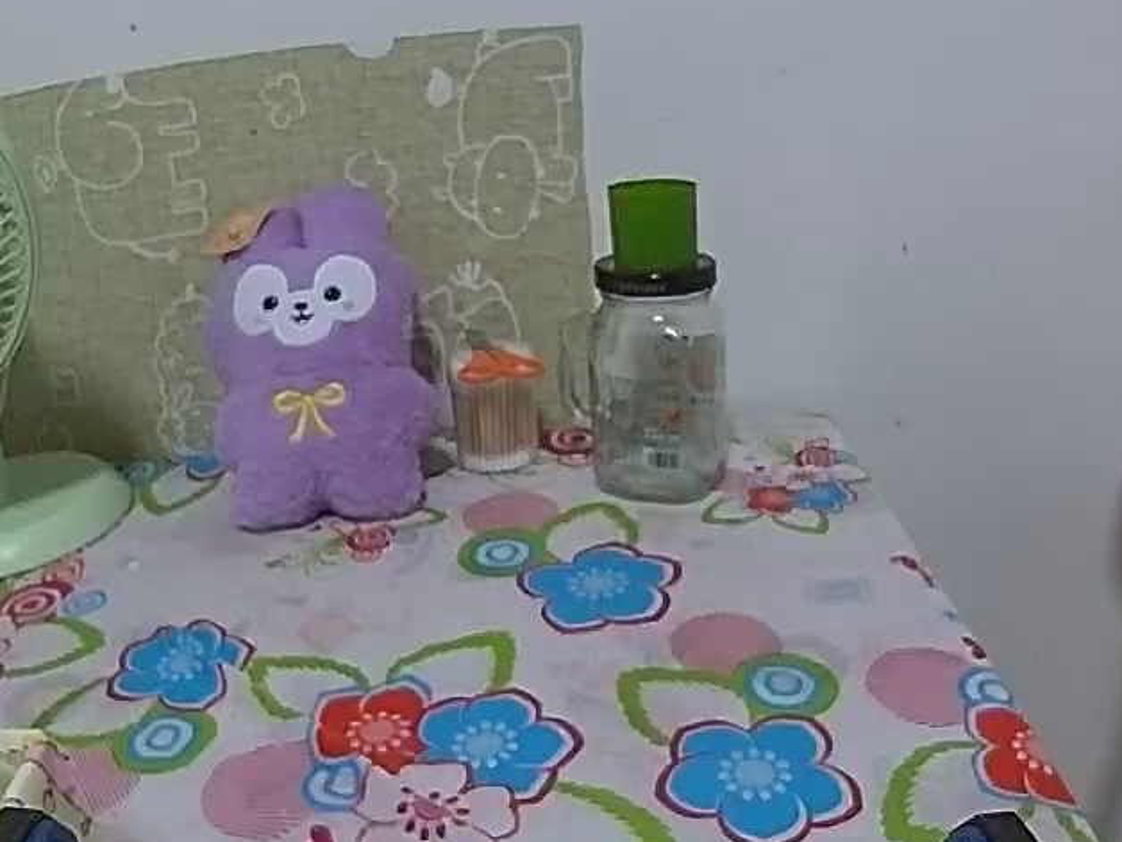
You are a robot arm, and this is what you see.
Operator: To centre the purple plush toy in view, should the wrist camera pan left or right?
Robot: left
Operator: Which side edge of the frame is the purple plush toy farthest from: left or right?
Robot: right
